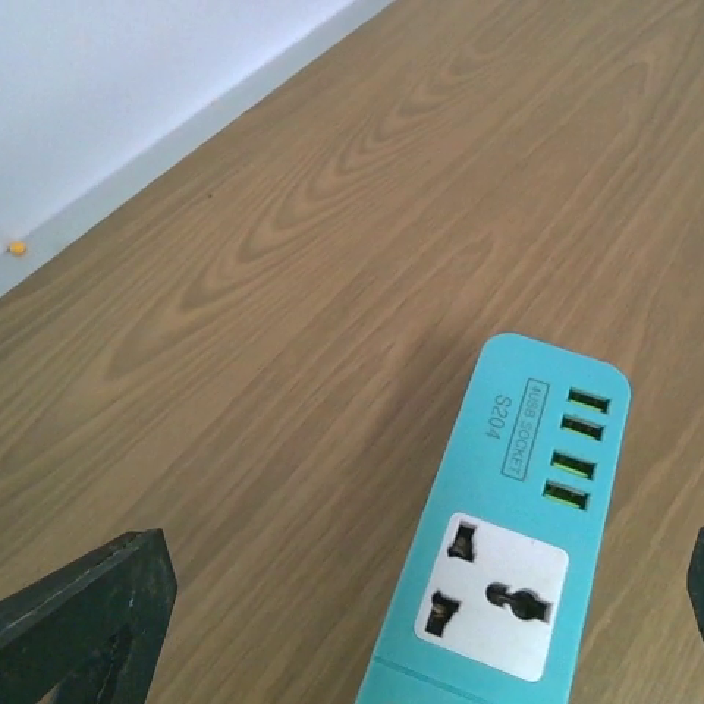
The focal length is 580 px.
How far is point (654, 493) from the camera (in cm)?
19.5
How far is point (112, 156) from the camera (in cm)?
26.5
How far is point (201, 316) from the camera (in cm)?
22.1
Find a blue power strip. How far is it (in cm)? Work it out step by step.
Location: (484, 619)
Opposite edges: (422, 513), (595, 571)
Apparent size = √((595 - 422)² + (571 - 513)²) = 182 px
Real size ≈ 4.9 cm
Distance = focal length × real size / apparent size = 580 × 4.9 / 182 = 15.6 cm
